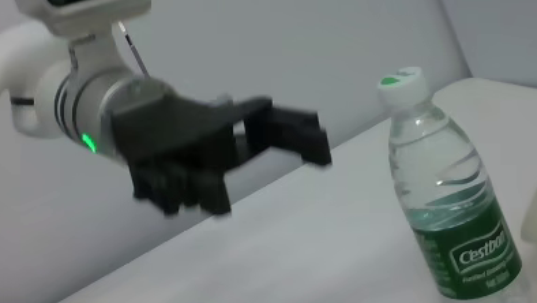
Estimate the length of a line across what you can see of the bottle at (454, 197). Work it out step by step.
Actual size ≈ 5.7 cm
Endpoints: (406, 218), (489, 183)
Apparent size = √((489 - 406)² + (218 - 183)²) = 90 px
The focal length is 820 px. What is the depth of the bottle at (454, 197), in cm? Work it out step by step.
Depth = focal length × actual size / apparent size = 820 × 5.7 / 90 = 51.9 cm
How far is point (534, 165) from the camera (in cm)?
72.1
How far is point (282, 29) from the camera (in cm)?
94.6
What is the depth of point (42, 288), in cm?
90.1
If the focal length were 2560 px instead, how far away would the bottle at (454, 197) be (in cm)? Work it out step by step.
Depth = focal length × actual size / apparent size = 2560 × 5.7 / 90 = 162.1 cm
